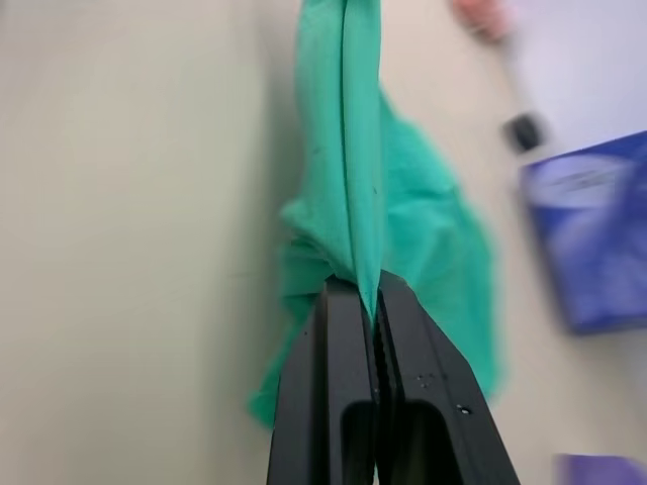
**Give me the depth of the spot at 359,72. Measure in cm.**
11 centimeters.

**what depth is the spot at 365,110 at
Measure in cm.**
11 centimeters.

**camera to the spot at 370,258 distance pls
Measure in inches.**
3 inches.

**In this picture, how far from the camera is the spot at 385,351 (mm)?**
68 millimeters.

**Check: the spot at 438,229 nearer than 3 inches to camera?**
No.

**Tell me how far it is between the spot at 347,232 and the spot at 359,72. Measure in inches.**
2 inches.

